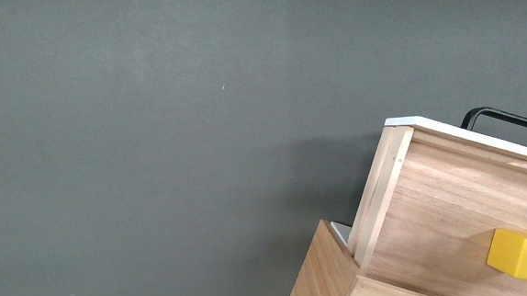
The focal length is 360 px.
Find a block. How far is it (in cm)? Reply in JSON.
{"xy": [514, 254], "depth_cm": 42.2}
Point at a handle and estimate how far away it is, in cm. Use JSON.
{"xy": [489, 111], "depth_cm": 39.5}
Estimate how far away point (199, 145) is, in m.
0.543
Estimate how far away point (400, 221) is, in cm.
45.2
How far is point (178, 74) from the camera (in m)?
0.517
